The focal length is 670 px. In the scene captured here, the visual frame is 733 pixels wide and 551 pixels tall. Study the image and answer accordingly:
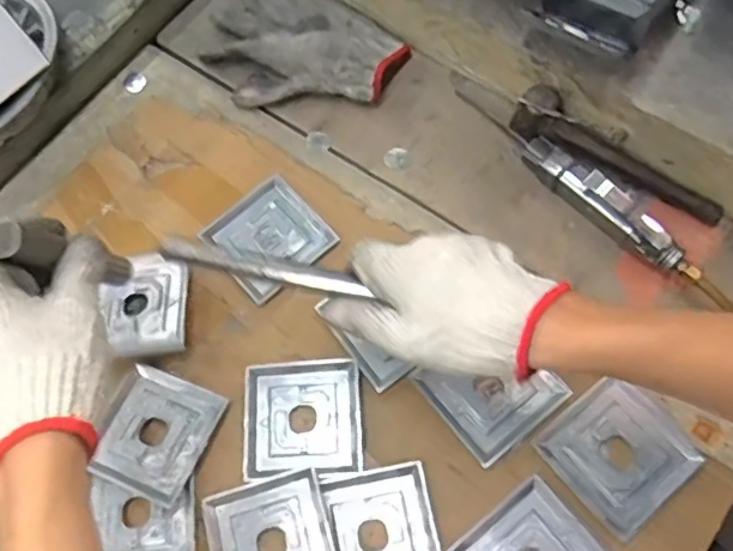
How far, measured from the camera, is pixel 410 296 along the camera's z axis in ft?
1.323

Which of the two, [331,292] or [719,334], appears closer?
[719,334]

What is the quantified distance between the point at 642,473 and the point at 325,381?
24.2 centimetres

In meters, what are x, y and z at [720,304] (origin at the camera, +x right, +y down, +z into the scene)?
(0.271, 0.022, 0.513)

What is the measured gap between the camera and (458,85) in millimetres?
631

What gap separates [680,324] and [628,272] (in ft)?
0.600

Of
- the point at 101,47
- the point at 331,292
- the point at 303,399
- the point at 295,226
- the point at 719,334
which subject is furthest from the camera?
the point at 101,47

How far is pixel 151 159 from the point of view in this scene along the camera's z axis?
61.8cm

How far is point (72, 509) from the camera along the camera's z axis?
0.332 meters

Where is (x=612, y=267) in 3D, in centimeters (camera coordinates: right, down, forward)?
(20.1, -0.6, 54.7)

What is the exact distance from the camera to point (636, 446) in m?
0.488

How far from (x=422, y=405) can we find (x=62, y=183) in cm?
38.3

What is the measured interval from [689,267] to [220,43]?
47.7 cm

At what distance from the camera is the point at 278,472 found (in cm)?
50.3

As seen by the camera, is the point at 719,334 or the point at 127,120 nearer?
the point at 719,334

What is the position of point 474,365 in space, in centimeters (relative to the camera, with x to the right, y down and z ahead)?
(6.4, 5.3, 39.2)

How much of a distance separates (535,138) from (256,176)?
0.251 m

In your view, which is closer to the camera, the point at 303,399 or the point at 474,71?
the point at 303,399

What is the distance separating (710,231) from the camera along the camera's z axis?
55.1 cm

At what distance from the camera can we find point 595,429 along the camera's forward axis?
1.631 feet

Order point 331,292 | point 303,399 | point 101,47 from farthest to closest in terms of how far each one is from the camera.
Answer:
1. point 101,47
2. point 303,399
3. point 331,292

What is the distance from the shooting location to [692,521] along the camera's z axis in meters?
0.471

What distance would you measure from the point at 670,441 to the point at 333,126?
38.7cm
